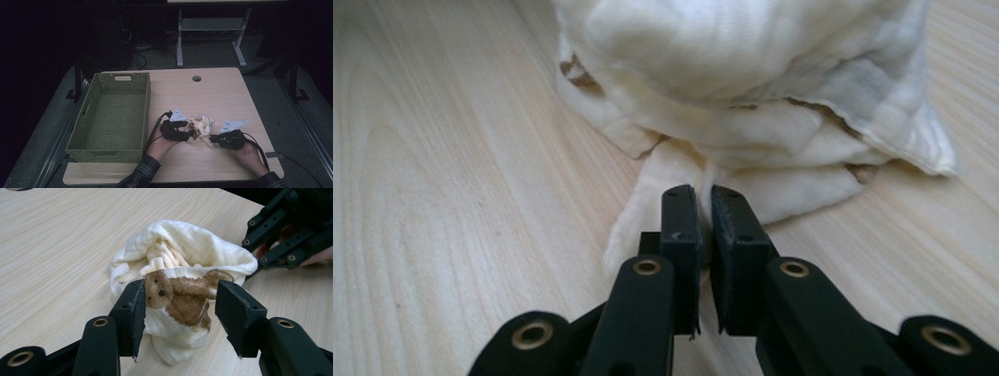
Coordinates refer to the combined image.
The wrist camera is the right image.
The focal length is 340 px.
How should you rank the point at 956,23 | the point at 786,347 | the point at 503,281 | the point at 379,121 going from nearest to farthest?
1. the point at 786,347
2. the point at 503,281
3. the point at 379,121
4. the point at 956,23

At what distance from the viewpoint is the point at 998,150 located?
13.5cm

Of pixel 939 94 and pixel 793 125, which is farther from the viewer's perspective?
pixel 939 94

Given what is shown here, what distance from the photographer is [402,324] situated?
0.106 metres

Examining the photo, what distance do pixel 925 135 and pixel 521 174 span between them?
139mm

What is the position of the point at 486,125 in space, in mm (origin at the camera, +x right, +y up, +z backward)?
(-76, 26, -144)

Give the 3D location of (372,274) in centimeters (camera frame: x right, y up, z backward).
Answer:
(-9.9, -3.0, -11.4)

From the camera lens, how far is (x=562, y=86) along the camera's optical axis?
14.9 centimetres

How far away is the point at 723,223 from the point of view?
3.20 inches

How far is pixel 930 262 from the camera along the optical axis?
0.374 ft

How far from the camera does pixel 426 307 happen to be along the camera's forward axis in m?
0.109

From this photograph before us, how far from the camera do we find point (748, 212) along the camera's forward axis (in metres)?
0.083

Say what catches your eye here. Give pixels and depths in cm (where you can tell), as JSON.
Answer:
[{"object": "cloth", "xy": [741, 86]}, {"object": "bench", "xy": [451, 195], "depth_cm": 12.8}]

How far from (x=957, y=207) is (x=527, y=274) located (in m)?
0.154

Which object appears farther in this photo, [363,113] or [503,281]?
[363,113]

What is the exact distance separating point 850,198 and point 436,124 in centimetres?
16.7

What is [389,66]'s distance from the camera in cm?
16.3

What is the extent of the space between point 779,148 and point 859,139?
0.026 m
